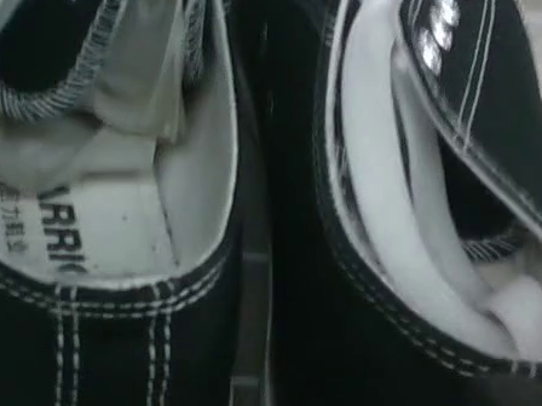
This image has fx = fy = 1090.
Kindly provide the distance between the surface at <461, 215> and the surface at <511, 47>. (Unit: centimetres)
About 5 centimetres.

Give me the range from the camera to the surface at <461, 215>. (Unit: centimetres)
The camera is 21 centimetres from the surface at <461, 215>.

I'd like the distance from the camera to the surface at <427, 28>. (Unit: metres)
Maybe 0.23 metres.

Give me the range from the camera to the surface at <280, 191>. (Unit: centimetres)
Its depth is about 23 centimetres.

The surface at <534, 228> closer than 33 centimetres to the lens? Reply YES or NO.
YES.

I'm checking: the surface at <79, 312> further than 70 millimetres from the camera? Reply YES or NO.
YES.

